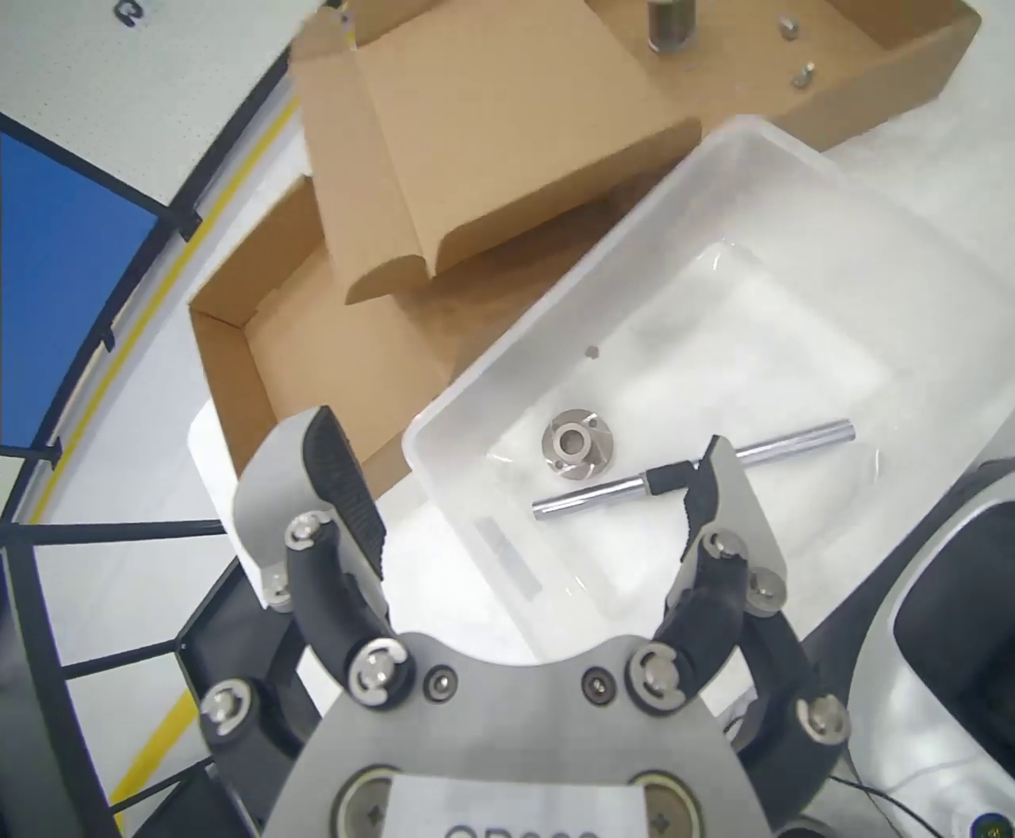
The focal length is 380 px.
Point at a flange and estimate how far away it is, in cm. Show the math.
Pixel: (578, 449)
Edges: (544, 459), (609, 429)
Size in pixels = sqrt((609 - 544)**2 + (459 - 429)**2) = 72 px
Physical size ~ 5.6 cm
Depth = focal length * physical size / size in pixels = 380 * 5.6 / 72 = 29.6 cm
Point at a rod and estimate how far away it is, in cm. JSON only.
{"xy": [596, 494], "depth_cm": 29.0}
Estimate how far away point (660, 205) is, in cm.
23.1
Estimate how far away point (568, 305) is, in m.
0.262
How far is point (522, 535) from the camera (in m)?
0.308
